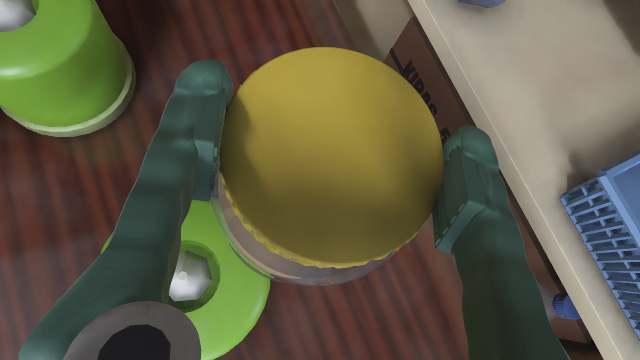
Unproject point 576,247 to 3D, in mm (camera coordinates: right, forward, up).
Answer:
(308, 452, -81)

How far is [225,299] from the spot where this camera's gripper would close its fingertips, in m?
0.171

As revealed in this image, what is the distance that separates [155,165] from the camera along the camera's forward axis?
8.6 centimetres

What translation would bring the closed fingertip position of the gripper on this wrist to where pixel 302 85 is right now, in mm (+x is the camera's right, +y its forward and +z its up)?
(-12, -7, 15)

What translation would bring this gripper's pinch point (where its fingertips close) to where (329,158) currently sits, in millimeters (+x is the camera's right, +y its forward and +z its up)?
(-3, -12, -10)

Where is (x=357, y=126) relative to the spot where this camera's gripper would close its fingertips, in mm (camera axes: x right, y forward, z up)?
(7, -7, 1)

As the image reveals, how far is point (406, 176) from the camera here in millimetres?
127

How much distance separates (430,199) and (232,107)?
0.072 meters

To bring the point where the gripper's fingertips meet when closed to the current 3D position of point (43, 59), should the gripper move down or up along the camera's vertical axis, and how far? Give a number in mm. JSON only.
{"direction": "up", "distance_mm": 71}

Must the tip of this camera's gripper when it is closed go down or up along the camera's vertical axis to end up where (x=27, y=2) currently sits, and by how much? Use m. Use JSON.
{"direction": "up", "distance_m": 0.119}

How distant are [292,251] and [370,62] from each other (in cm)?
7.2

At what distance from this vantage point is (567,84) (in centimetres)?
51.4

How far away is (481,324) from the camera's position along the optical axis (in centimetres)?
8.7

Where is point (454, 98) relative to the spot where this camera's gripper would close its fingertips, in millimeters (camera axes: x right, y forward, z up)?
(223, 509, 122)

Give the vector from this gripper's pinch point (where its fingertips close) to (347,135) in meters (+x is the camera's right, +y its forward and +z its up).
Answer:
(0.003, -0.008, -0.002)

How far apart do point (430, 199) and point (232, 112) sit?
0.233 ft

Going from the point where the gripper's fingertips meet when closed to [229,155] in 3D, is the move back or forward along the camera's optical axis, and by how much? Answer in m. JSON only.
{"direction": "back", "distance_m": 0.017}

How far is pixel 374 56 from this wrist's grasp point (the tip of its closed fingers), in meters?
0.800

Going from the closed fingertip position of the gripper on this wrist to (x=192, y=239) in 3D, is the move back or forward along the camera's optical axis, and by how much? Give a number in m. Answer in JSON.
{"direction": "forward", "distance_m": 0.127}

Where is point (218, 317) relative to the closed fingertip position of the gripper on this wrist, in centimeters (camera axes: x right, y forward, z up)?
(-7.4, 11.7, -10.9)
